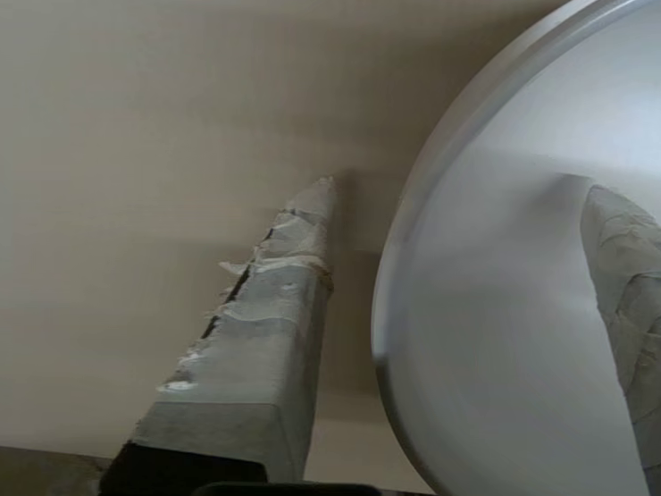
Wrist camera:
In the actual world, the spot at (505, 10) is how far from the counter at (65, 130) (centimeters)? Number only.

10.6

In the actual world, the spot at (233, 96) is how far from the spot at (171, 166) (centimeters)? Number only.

2.4

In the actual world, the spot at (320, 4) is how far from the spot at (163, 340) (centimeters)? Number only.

10.3

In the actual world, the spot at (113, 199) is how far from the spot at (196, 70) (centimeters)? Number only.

4.1

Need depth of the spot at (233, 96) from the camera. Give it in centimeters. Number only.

13.9

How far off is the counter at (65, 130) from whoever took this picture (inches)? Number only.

5.8

